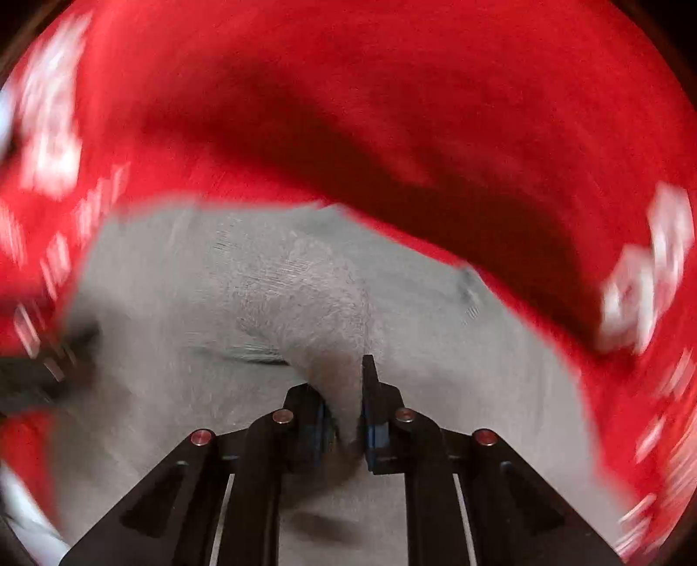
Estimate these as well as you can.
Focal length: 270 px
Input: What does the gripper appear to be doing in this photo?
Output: It appears to be grasping and lifting or moving a piece of fabric.
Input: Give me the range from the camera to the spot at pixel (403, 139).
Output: approx. 0.133 m
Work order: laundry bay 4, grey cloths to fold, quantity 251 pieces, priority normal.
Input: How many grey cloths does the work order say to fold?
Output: The work order says to fold 251 pieces.
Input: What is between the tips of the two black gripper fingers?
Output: A pinched fold of grey cloth is between the tips of the gripper fingers.
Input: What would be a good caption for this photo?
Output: A black two-fingered gripper pinches grey fabric in front of a red cloth with white markings.
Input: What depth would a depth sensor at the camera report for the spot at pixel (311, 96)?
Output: approx. 0.123 m
